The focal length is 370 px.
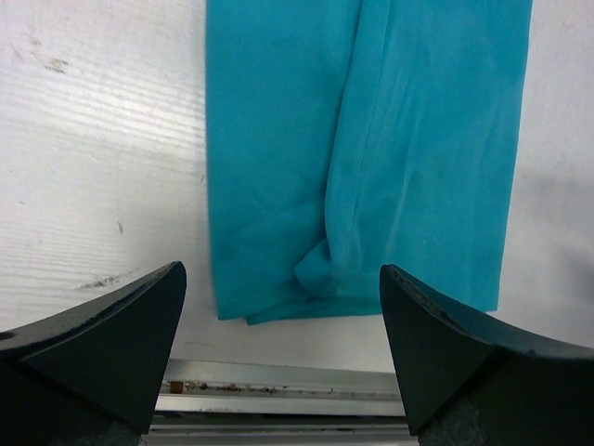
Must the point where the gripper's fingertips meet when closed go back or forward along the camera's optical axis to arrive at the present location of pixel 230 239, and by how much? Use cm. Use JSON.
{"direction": "forward", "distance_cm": 4.7}

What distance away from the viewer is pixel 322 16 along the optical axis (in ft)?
0.64

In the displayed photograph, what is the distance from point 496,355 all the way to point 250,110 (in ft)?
0.54

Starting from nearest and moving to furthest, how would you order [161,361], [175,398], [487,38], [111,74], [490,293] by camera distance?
[161,361], [111,74], [175,398], [487,38], [490,293]

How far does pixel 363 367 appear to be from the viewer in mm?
233

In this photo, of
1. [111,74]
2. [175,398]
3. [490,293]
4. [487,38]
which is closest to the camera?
[111,74]

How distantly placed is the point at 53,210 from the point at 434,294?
17.2 centimetres

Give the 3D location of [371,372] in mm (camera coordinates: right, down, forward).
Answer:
(50, 94, 235)

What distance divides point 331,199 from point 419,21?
0.384 feet

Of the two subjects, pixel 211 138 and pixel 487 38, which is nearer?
pixel 211 138

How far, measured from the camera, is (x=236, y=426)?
0.21m

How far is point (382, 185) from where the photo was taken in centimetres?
21.6

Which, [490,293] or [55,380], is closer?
[55,380]

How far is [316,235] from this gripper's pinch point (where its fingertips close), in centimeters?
6.4

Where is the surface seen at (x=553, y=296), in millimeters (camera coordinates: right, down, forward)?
(199, 53, 277)

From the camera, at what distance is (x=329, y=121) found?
0.20m

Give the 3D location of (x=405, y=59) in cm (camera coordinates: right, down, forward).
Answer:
(6.5, -9.8, 21.3)

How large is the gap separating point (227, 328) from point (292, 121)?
0.393 ft

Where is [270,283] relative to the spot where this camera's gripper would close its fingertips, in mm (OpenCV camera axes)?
(-9, 14, 55)

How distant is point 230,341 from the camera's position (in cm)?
20.5

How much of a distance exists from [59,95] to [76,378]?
14.7 centimetres

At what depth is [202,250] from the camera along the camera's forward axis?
196 mm

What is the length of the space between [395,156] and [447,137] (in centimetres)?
4.0

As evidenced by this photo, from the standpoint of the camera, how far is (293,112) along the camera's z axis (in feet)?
0.65

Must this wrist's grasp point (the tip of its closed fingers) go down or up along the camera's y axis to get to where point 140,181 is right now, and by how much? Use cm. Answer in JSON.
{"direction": "up", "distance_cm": 4.0}

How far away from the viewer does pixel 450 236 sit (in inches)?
9.34

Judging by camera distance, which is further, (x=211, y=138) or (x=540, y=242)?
(x=540, y=242)
